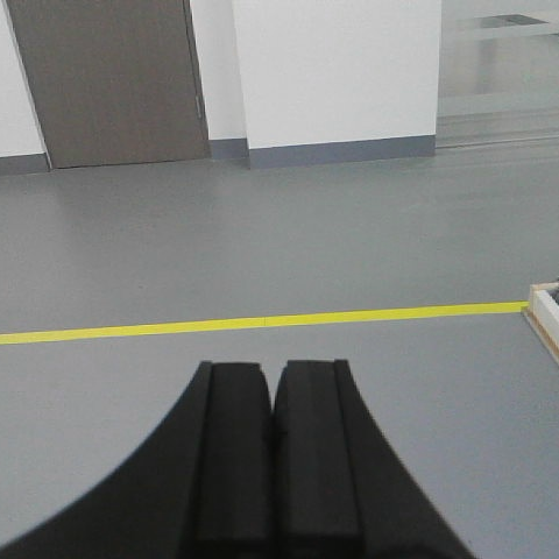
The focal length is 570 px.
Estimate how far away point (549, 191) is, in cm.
239.1
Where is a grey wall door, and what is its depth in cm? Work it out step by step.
Location: (107, 83)
Edges: (29, 85), (198, 73)
Span in the image = √((198 − 29)² + (85 − 73)²) = 169 px
Real span ≈ 89.6 cm
Depth = focal length × real span / span in the image = 570 × 89.6 / 169 = 302.2 cm
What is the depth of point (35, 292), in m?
2.00
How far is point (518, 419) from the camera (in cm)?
128.2
